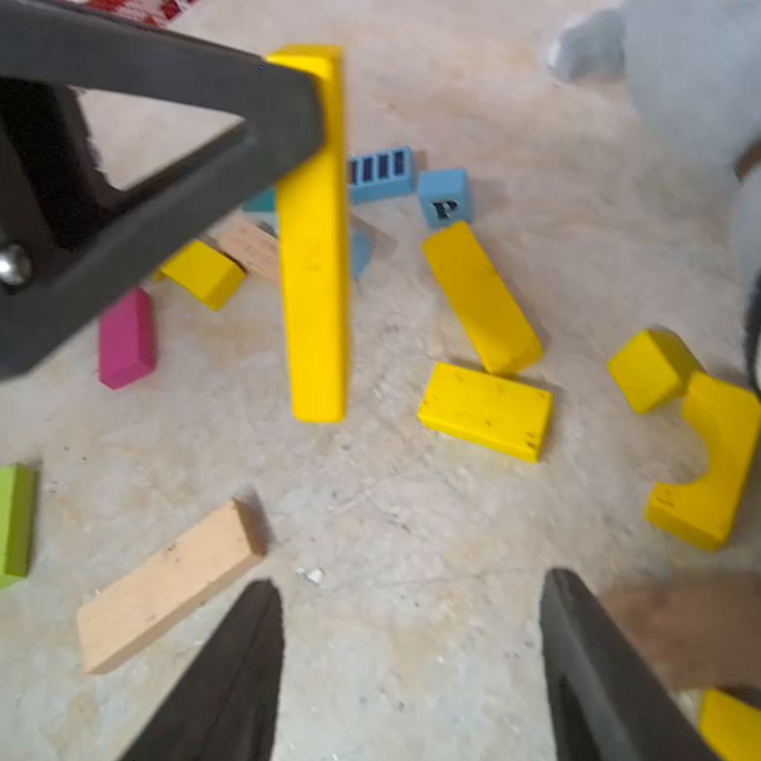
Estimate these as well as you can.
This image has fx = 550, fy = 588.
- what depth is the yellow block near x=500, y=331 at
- Roughly 284 mm from the viewpoint.
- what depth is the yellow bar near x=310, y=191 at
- Roughly 128 mm from the viewpoint.
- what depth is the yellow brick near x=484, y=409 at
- Roughly 265 mm from the viewpoint.
